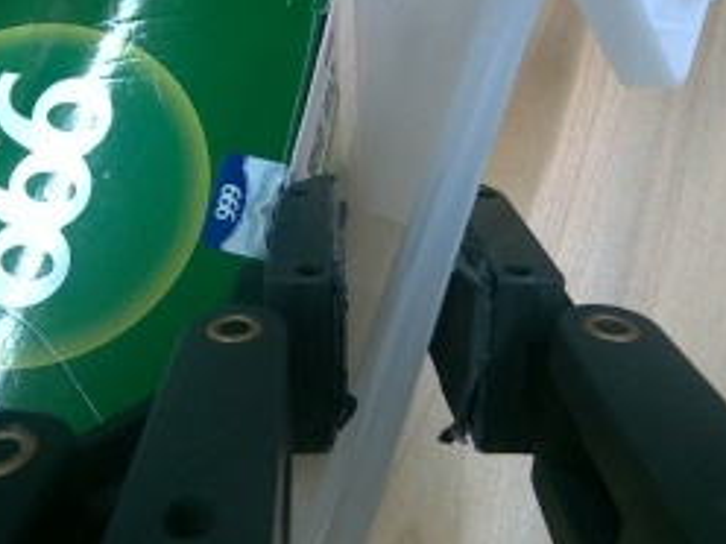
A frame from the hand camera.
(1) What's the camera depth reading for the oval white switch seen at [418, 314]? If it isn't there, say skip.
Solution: skip
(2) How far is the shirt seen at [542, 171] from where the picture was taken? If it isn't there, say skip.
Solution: skip
(3) Does this frame include the green carton? True or false?
Solution: true
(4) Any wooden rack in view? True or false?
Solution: false
(5) what depth is the spot at [291, 214] at
Solution: The camera is separated from the spot at [291, 214] by 9.4cm.
(6) How far off is the spot at [586, 130] from whoever took this picture?
Solution: The spot at [586, 130] sits 18.0cm from the camera.
